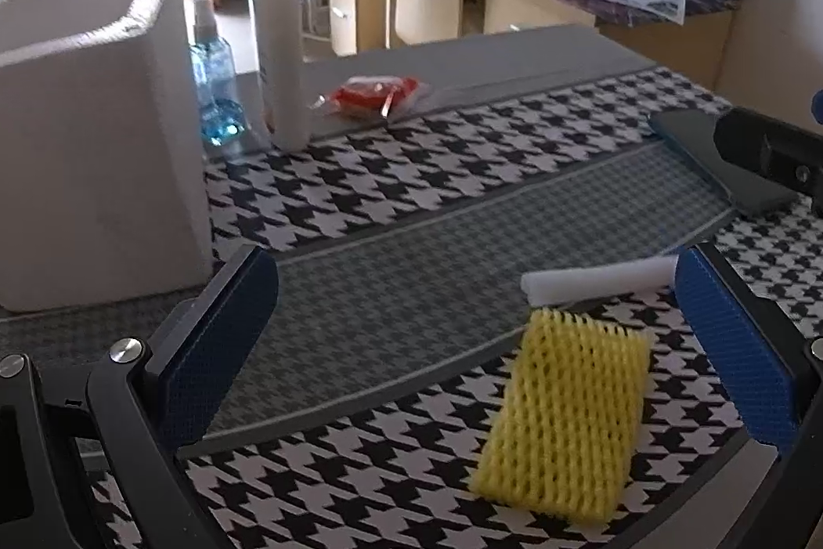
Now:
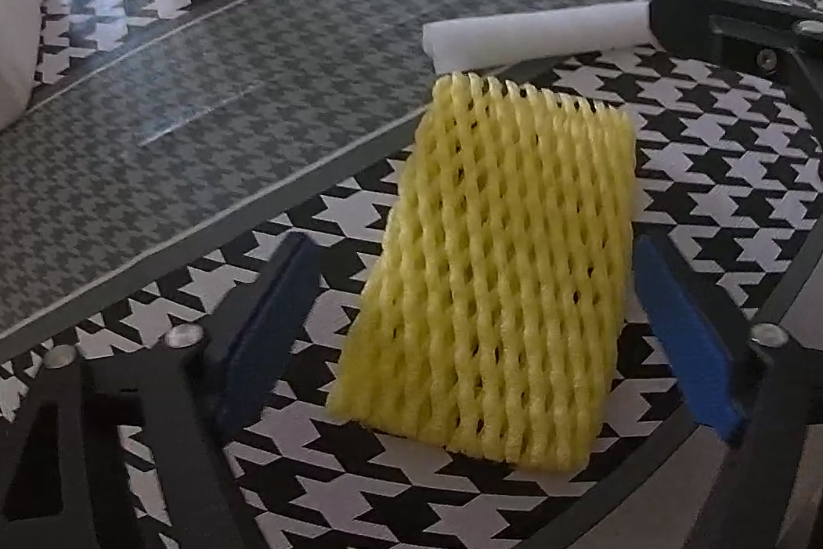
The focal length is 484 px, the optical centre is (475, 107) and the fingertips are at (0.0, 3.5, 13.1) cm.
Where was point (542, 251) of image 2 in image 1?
[592, 411]
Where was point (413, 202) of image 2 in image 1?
[520, 382]
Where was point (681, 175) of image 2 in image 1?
[678, 370]
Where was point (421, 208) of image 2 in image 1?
[526, 386]
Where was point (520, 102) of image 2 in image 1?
[583, 328]
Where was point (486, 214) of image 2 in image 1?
[562, 390]
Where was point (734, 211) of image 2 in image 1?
[710, 391]
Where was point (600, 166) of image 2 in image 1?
[627, 366]
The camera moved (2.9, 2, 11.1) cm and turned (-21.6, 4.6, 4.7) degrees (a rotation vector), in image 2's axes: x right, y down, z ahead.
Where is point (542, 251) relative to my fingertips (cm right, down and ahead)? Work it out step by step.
Match in image 1: (592, 411)
Lens distortion: too large to triangulate
Depth ≈ 12.0 cm
Right of the camera = (x - centre x) · depth / focal length = (542 - 475) · 12.0 / 484 = 1.7 cm
Down from the camera = (y - centre y) · depth / focal length = (251 - 107) · 12.0 / 484 = 3.6 cm
Offset = (right, down, depth) - fingertips = (1.7, 3.6, 12.0) - (0.0, 3.5, 13.1) = (1.7, 0.1, -1.1) cm
Between the fingers? yes
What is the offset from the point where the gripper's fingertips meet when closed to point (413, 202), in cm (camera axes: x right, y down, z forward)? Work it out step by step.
Match in image 1: (520, 382)
Lens distortion: too large to triangulate
Depth ≈ 13.1 cm
Right of the camera = (x - centre x) · depth / focal length = (413 - 475) · 13.1 / 484 = -1.7 cm
Down from the camera = (y - centre y) · depth / focal length = (202 - 107) · 13.1 / 484 = 2.6 cm
Offset = (right, down, depth) - fingertips = (-1.7, 2.6, 13.1) - (0.0, 3.5, 13.1) = (-1.7, -0.9, 0.0) cm
Between the fingers? yes
